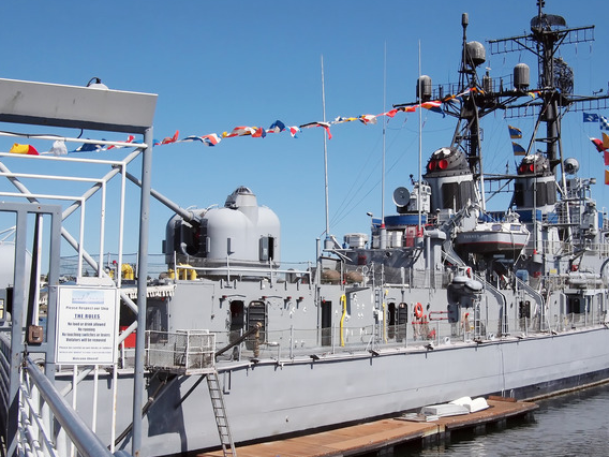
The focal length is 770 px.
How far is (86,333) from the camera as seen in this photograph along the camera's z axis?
28.6ft

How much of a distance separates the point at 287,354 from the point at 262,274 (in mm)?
2663

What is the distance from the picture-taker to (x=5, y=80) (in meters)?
8.68

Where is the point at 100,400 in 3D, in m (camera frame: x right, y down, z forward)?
(-4.44, 3.75, 17.06)

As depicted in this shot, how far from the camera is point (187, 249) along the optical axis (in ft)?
80.4

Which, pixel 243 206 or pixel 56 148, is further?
pixel 243 206

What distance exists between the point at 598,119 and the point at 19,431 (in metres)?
37.1

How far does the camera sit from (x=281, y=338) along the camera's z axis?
2080cm

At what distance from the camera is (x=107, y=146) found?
35.3ft

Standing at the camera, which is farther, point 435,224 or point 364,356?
point 435,224

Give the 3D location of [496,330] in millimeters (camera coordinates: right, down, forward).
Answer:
(7299, 3885, 29102)

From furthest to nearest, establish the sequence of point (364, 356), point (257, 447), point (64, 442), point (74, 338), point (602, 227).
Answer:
point (602, 227)
point (364, 356)
point (257, 447)
point (74, 338)
point (64, 442)

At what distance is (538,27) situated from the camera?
43.8 m

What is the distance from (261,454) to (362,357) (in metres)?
5.28

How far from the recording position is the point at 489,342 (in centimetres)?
2820

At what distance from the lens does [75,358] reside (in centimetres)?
856

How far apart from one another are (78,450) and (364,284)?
21157 millimetres

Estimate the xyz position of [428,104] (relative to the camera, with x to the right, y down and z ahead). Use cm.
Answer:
(435, -435, 2705)

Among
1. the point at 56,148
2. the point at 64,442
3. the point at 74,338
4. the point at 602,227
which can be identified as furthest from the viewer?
the point at 602,227

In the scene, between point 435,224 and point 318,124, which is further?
point 435,224

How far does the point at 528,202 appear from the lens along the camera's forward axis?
4162 centimetres

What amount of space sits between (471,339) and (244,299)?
405 inches

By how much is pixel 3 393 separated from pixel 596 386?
31231mm
